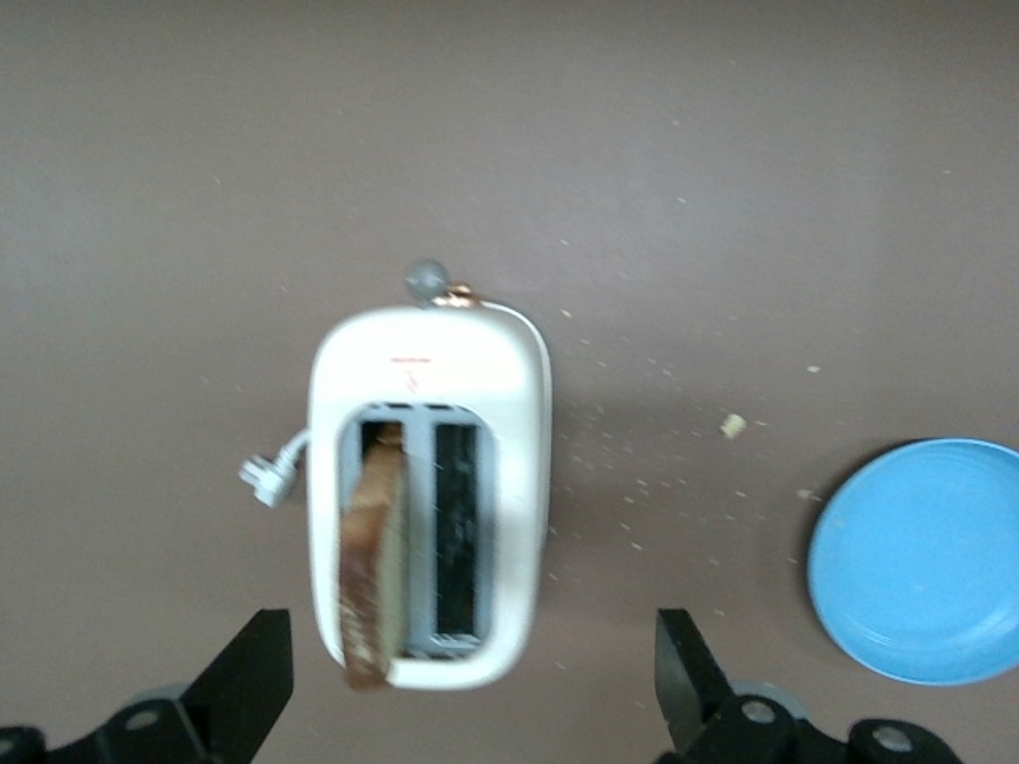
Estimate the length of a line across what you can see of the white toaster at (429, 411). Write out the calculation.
Physical size ≈ 24.8 cm
Edges: (422, 688), (434, 262)
Size in the image = √((434 - 422)² + (688 - 262)²) = 426 px
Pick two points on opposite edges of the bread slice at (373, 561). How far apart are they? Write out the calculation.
Physical size ≈ 12.3 cm
Edges: (373, 444), (373, 686)
Size in the image = 686 - 444 = 242 px
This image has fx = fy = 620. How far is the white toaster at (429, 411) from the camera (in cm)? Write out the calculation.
Distance from the camera = focal length · physical size / size in the image = 620 · 24.8 / 426 = 36.1 cm
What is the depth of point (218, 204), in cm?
49.0
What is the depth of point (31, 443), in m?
0.528
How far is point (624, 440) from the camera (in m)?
0.495
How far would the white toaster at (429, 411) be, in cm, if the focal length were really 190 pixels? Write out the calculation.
Distance from the camera = focal length · physical size / size in the image = 190 · 24.8 / 426 = 11.1 cm
